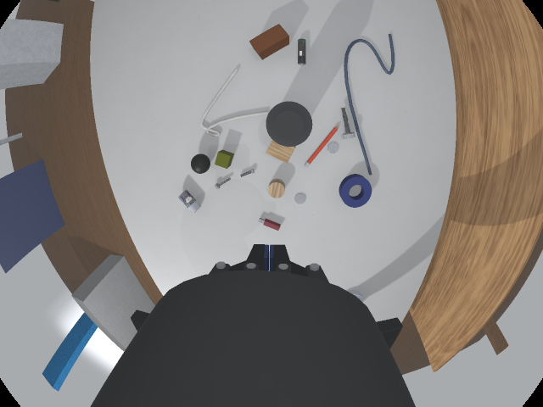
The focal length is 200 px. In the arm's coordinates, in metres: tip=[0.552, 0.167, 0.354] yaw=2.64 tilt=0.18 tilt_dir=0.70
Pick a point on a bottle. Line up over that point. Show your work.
Bottle: at (288, 124)
Going straight down, the gripper lands at: (284, 161)
Offset right in the picture ~ 0.008 m
Offset up in the picture ~ 0.076 m
Picture right, in the arm's axes = (cos(yaw), sin(yaw)) = (cos(2.64), sin(2.64)) = (-0.877, 0.481)
Picture up, in the arm's axes = (-sin(yaw), cos(yaw)) = (-0.481, -0.877)
Move = offset right * picture right + offset up * picture up = 0.008 * (-0.877, 0.481) + 0.076 * (-0.481, -0.877) = (-0.044, -0.063) m
Target = tip + move = (0.552, 0.167) + (-0.044, -0.063) = (0.508, 0.104) m
Distance to move = sqrt((-0.044)**2 + (-0.063)**2) = 0.077 m
Already lined up (within 0.02 m)? 0.077 >= 0.02, so no
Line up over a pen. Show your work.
Pen: at (321, 146)
Going straight down, the gripper lands at: (284, 161)
Offset right in the picture ~ 0.069 m
Offset up in the picture ~ 0.034 m
Picture right, in the arm's axes = (cos(yaw), sin(yaw)) = (cos(2.64), sin(2.64)) = (-0.877, 0.481)
Picture up, in the arm's axes = (-sin(yaw), cos(yaw)) = (-0.481, -0.877)
Move = offset right * picture right + offset up * picture up = 0.069 * (-0.877, 0.481) + 0.034 * (-0.481, -0.877) = (-0.077, 0.003) m
Target = tip + move = (0.552, 0.167) + (-0.077, 0.003) = (0.475, 0.170) m
Distance to move = sqrt((-0.077)**2 + 0.003**2) = 0.077 m
Already lined up (within 0.02 m)? 0.077 >= 0.02, so no
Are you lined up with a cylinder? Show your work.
Cylinder: at (277, 188)
Going straight down, the gripper lands at: (284, 161)
Offset right in the picture ~ -0.012 m
Offset up in the picture ~ -0.049 m
Picture right, in the arm's axes = (cos(yaw), sin(yaw)) = (cos(2.64), sin(2.64)) = (-0.877, 0.481)
Picture up, in the arm's axes = (-sin(yaw), cos(yaw)) = (-0.481, -0.877)
Move = offset right * picture right + offset up * picture up = -0.012 * (-0.877, 0.481) + (-0.049) * (-0.481, -0.877) = (0.034, 0.037) m
Target = tip + move = (0.552, 0.167) + (0.034, 0.037) = (0.586, 0.204) m
Distance to move = sqrt(0.034**2 + 0.037**2) = 0.050 m
Lined up (within 0.02 m)? 0.050 >= 0.02, so no
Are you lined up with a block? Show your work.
Block: at (280, 152)
Going straight down, the gripper lands at: (284, 161)
Offset right in the picture ~ -0.006 m
Offset up in the picture ~ 0.025 m
Picture right, in the arm's axes = (cos(yaw), sin(yaw)) = (cos(2.64), sin(2.64)) = (-0.877, 0.481)
Picture up, in the arm's axes = (-sin(yaw), cos(yaw)) = (-0.481, -0.877)
Move = offset right * picture right + offset up * picture up = -0.006 * (-0.877, 0.481) + 0.025 * (-0.481, -0.877) = (-0.007, -0.025) m
Target = tip + move = (0.552, 0.167) + (-0.007, -0.025) = (0.545, 0.142) m
Distance to move = sqrt((-0.007)**2 + (-0.025)**2) = 0.026 m
Lined up (within 0.02 m)? 0.026 >= 0.02, so no
